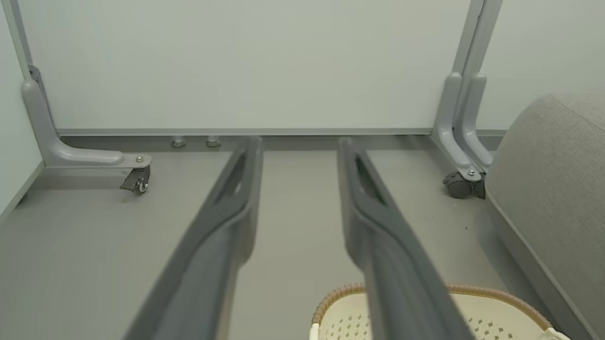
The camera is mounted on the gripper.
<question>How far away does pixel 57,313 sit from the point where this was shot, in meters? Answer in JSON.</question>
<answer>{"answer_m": 0.620}</answer>
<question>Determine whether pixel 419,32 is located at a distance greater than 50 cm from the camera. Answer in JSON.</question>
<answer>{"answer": true}</answer>
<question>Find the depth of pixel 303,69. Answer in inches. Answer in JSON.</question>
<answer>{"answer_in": 34.9}</answer>
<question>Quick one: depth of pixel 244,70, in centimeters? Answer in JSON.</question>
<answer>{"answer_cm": 86.4}</answer>
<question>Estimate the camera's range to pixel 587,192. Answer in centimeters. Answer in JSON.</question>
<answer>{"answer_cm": 53.8}</answer>
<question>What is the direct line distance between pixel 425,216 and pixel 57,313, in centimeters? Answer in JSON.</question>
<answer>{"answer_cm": 71.6}</answer>
